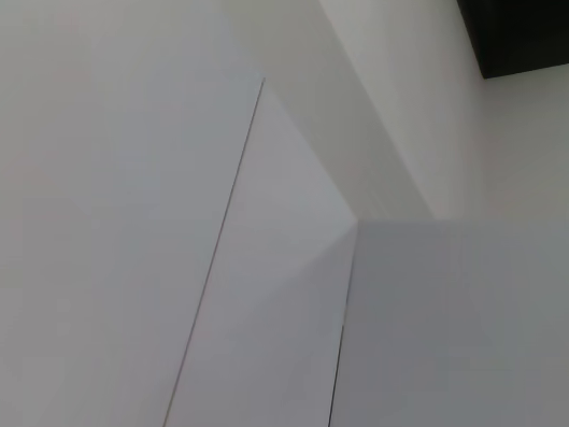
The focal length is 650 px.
Measured from the camera, point <295, 317> is one thousand nine millimetres away.
The camera is separated from point <55, 327> by six hundred two millimetres.
From point <402, 381> to point <295, 317> it is two hundred twelve millimetres.
Between point <333, 202> and point <61, 165>, the one closer to the camera is point <61, 165>.
Judging by eye, point <526, 262> is one thousand one hundred twelve millimetres from the camera.
Taking depth into account, point <526, 262> and point <55, 327> are eight hundred millimetres apart.
From the camera's viewpoint, the closer of point <172, 363> and point <402, 381> is point <172, 363>.
